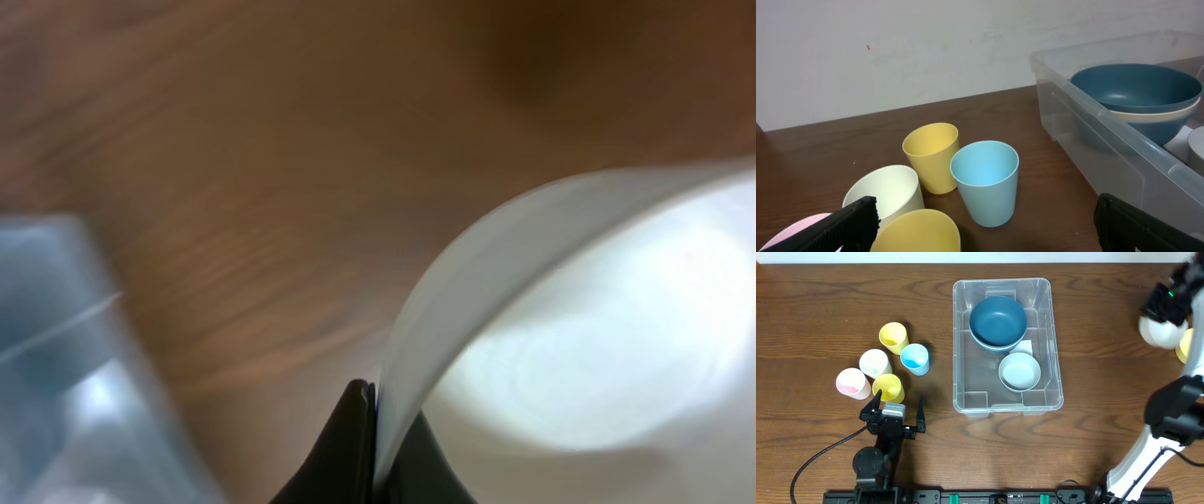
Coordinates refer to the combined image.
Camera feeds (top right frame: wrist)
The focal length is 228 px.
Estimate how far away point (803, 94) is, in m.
0.550
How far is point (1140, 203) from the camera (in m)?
0.203
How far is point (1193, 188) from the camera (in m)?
0.138
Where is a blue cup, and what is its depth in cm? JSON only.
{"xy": [985, 178], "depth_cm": 30.1}
